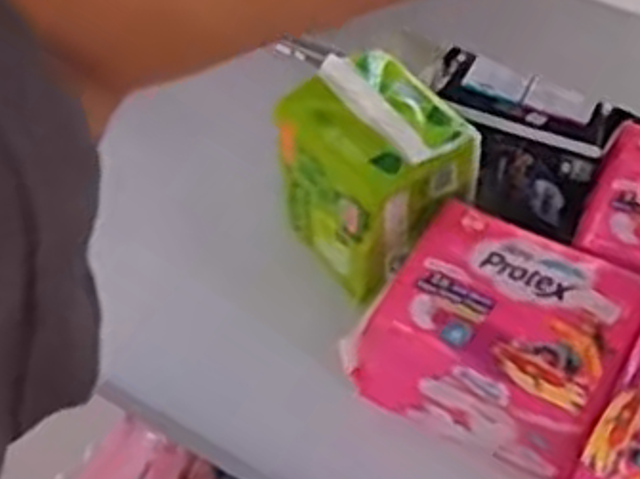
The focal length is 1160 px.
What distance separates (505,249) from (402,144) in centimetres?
8.1

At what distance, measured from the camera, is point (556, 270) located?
0.62 meters

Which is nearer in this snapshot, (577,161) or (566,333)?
(566,333)

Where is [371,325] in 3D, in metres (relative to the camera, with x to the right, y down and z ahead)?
(0.028, 0.046, 0.631)

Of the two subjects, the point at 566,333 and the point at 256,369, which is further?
the point at 256,369

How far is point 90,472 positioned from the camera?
106.0 cm

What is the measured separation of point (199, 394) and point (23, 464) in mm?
184

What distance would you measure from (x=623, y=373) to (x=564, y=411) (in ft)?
0.12

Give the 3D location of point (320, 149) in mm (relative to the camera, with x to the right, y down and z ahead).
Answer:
(0, -51, 651)

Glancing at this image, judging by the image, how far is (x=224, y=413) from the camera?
97.1 cm

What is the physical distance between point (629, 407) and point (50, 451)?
62.4 cm

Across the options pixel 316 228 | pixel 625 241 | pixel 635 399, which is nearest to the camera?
pixel 635 399

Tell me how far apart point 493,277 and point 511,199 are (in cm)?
10.0

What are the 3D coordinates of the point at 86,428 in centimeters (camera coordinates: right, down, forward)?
(-21.0, 17.0, 105.4)

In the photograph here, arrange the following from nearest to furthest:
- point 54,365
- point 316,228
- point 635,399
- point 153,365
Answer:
1. point 54,365
2. point 635,399
3. point 316,228
4. point 153,365

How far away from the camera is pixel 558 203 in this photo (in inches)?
27.42

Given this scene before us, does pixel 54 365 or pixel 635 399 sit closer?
pixel 54 365

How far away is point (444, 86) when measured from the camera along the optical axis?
0.70 meters

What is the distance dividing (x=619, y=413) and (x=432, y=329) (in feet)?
0.34

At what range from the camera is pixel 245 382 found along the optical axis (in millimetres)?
973

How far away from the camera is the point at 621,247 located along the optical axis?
0.63 metres

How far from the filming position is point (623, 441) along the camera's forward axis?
0.56m

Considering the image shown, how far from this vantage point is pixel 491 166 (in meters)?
0.70
